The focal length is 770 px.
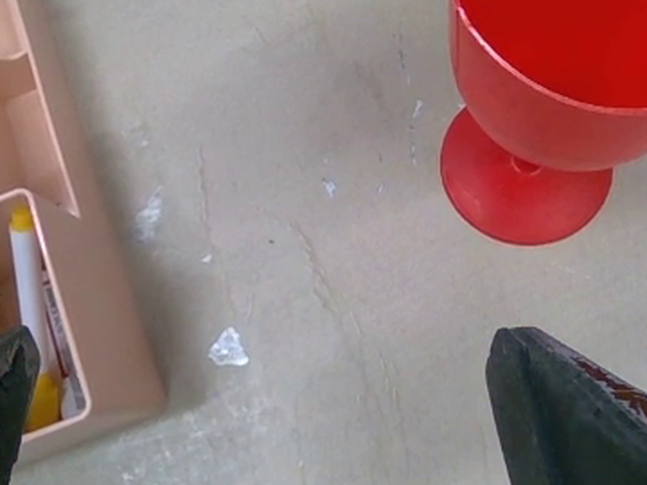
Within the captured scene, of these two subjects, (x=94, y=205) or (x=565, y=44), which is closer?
(x=565, y=44)

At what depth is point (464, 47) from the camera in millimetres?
192

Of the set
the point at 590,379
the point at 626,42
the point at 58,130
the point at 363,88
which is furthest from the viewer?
the point at 363,88

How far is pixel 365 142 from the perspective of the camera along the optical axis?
1.160 ft

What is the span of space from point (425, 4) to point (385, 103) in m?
0.053

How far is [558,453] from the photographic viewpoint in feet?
0.409

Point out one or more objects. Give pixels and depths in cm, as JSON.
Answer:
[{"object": "red cup", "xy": [606, 8], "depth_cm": 24.7}]

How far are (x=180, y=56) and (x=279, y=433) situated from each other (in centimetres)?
18.3

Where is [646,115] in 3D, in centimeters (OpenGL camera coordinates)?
(7.4, 2.9, -17.5)

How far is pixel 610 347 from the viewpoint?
1.072ft

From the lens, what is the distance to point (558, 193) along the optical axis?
0.334m

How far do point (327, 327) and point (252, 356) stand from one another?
0.035 meters

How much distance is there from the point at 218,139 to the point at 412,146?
3.56 inches

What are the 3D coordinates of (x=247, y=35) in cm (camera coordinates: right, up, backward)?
(-3.7, 10.0, -36.9)

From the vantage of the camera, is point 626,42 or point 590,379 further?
point 626,42

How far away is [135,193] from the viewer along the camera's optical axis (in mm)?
360

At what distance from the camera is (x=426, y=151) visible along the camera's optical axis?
35.0cm

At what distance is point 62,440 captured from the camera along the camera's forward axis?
291mm
